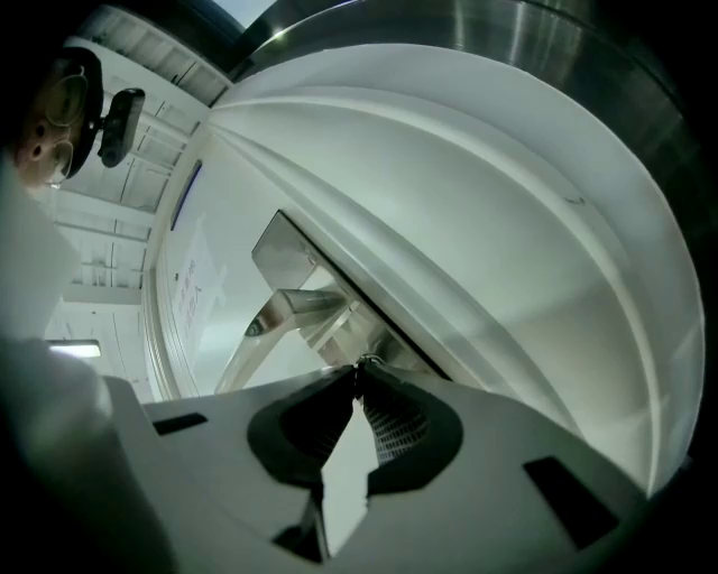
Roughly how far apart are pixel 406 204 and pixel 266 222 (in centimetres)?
18.8

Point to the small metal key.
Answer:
(366, 358)

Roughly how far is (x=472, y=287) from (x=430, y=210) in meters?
0.049

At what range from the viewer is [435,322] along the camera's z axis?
0.308 ft

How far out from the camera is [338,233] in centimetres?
12.2

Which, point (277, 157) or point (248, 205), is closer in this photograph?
point (277, 157)

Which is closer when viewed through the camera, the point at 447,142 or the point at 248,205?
the point at 447,142

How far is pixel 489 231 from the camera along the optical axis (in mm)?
73

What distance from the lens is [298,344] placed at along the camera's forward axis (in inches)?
6.54

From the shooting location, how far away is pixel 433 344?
11.1 cm

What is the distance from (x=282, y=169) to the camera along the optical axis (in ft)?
0.498

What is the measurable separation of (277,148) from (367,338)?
226 millimetres

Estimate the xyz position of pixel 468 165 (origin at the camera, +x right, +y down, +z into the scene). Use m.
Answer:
(0.060, -0.067, 0.073)

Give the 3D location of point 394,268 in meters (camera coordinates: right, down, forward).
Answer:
(0.021, -0.011, 0.103)

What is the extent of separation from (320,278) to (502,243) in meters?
0.138

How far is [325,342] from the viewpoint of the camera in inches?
5.69

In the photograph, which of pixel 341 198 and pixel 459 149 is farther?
pixel 341 198

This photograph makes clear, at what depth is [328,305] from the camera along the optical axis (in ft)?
0.447
